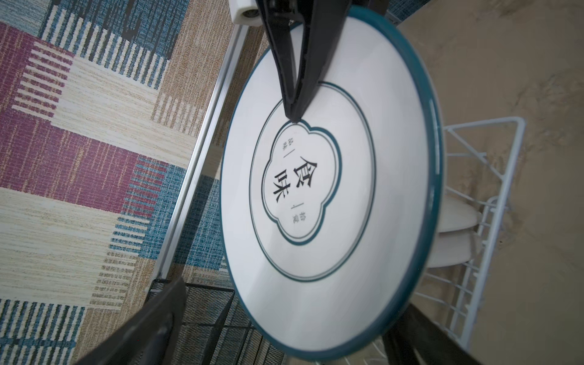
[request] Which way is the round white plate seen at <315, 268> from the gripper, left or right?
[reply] Right
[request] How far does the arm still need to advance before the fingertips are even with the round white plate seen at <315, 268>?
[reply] 20 millimeters
